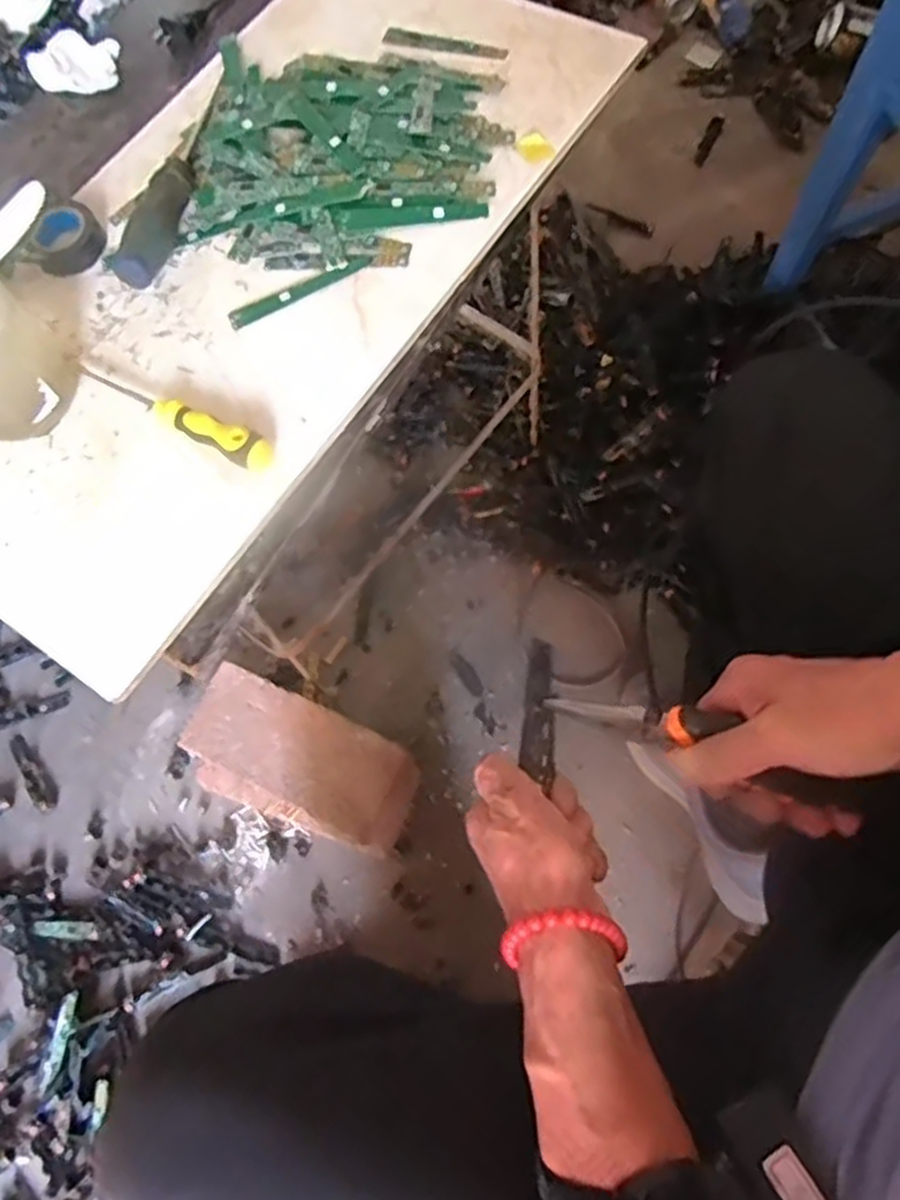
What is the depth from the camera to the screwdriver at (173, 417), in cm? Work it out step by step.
Opposite edges: (81, 367), (272, 462)
Physical size parallel to the image plane ~ 13.3 cm
Apparent size = sqrt((272 - 81)**2 + (462 - 367)**2) = 213 px
Focal length ~ 770 px
Distance from the camera = focal length * physical size / apparent size = 770 * 13.3 / 213 = 48.1 cm
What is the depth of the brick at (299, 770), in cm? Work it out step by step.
Opposite edges: (191, 714), (408, 817)
Physical size parallel to the image plane ~ 25.4 cm
Apparent size = sqrt((408 - 191)**2 + (817 - 714)**2) = 240 px
Distance from the camera = focal length * physical size / apparent size = 770 * 25.4 / 240 = 81.5 cm
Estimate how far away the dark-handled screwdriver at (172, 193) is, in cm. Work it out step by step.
Opposite edges: (223, 71), (123, 284)
Physical size parallel to the image plane ~ 16.7 cm
Apparent size = sqrt((223 - 123)**2 + (284 - 71)**2) = 235 px
Distance from the camera = focal length * physical size / apparent size = 770 * 16.7 / 235 = 54.7 cm
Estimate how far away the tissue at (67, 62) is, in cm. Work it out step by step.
Opposite edges: (25, 62), (118, 62)
Physical size parallel to the image plane ~ 7.6 cm
Apparent size = 118 - 25 = 93 px
Distance from the camera = focal length * physical size / apparent size = 770 * 7.6 / 93 = 62.9 cm
